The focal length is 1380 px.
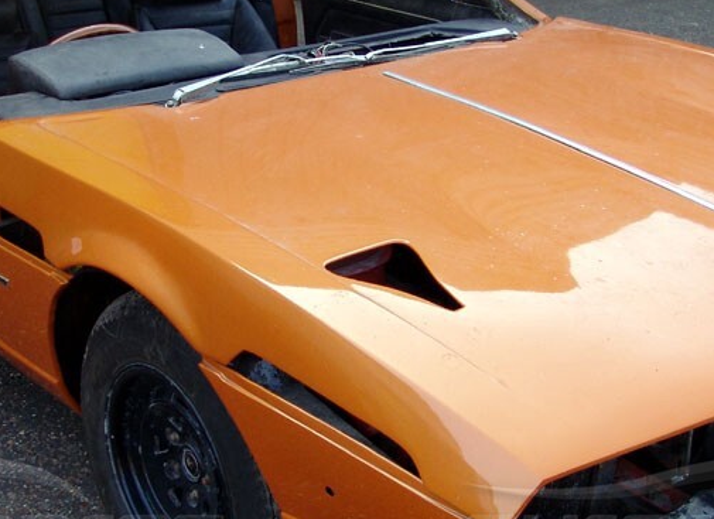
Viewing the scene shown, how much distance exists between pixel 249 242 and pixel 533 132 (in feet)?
2.89

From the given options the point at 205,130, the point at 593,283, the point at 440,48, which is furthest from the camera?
the point at 440,48

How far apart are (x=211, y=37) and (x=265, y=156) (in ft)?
2.65

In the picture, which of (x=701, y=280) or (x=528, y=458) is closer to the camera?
(x=528, y=458)

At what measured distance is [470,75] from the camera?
3.56 meters

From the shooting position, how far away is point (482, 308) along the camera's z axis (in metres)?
2.43

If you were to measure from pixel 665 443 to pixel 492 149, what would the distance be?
843mm

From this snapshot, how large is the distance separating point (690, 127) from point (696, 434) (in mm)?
967

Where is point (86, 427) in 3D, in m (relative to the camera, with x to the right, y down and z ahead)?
(-0.60, 0.37, 3.05)

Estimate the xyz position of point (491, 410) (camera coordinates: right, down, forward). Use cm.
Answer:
(21, 24, 221)

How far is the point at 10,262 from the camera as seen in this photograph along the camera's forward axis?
3176 mm

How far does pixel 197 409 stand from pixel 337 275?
409 millimetres

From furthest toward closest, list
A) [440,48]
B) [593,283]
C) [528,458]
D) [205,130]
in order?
[440,48] → [205,130] → [593,283] → [528,458]

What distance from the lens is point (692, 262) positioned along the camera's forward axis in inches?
103

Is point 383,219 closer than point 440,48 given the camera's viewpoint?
Yes

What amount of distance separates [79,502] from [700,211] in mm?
1649

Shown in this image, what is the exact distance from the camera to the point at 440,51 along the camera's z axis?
12.4 feet

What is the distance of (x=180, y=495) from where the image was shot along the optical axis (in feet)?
9.60

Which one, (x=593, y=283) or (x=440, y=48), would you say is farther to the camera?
(x=440, y=48)

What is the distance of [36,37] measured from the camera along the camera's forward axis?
13.3 ft

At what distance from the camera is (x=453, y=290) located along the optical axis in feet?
8.17

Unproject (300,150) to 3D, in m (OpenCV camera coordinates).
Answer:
(-0.13, -0.24, 3.04)

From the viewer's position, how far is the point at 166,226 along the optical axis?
2.67m
